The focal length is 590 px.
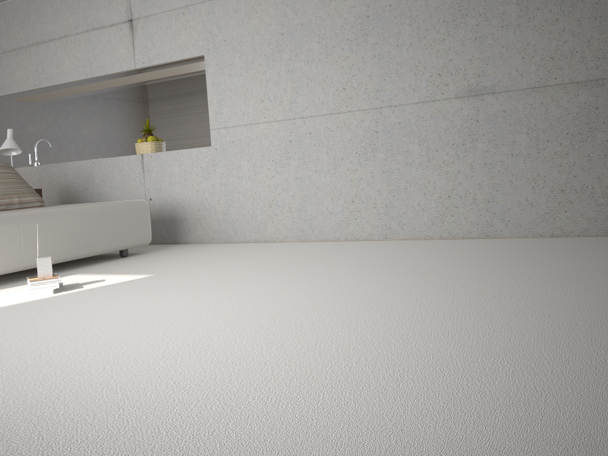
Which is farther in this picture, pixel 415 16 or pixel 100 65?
pixel 100 65

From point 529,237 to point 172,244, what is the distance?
360 cm

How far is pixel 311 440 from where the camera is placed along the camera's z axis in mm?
1477

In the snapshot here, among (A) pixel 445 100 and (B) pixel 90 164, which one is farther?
(B) pixel 90 164

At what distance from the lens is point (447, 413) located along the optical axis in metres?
1.57

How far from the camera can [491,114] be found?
188 inches

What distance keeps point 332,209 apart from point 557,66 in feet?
7.37

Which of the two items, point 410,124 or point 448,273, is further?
point 410,124

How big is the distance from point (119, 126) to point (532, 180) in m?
8.20

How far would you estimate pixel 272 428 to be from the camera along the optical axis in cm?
156

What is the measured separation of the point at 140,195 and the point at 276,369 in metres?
4.93

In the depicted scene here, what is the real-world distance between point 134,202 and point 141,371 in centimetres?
370

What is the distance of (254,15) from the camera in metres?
5.64

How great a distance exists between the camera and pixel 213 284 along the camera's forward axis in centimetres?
373

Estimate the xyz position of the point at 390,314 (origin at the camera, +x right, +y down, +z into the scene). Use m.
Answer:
(0.38, 0.38, 2.64)

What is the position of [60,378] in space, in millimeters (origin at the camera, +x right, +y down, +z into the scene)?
(-853, 524, 2093)

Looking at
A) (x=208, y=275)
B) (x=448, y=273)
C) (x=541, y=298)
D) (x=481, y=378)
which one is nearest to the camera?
(x=481, y=378)

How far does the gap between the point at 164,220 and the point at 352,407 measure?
509cm

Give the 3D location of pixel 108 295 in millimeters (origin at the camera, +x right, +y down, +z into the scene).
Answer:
(-1196, 410, 3630)

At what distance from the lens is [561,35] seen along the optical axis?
14.7 ft

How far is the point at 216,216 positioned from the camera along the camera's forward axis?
6119 mm

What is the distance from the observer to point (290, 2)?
5456 mm

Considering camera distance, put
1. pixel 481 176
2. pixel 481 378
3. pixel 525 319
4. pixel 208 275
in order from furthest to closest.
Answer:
pixel 481 176 → pixel 208 275 → pixel 525 319 → pixel 481 378
